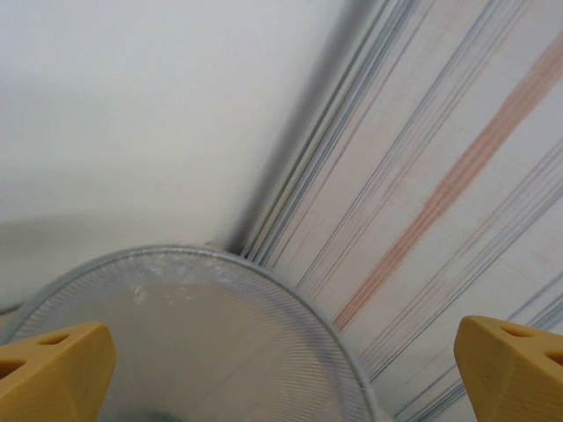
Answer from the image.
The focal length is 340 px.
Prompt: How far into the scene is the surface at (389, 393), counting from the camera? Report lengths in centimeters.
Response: The surface at (389, 393) sits about 67.9cm away.

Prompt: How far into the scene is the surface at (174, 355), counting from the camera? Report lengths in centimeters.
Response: The surface at (174, 355) sits about 35.7cm away.

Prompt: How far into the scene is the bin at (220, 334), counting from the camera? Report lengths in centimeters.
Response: The bin at (220, 334) sits about 36.0cm away.

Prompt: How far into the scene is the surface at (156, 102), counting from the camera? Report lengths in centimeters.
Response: The surface at (156, 102) sits about 45.0cm away.

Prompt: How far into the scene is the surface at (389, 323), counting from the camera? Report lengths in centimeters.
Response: The surface at (389, 323) sits about 65.7cm away.

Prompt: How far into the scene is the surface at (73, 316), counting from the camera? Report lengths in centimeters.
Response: The surface at (73, 316) sits about 25.1cm away.

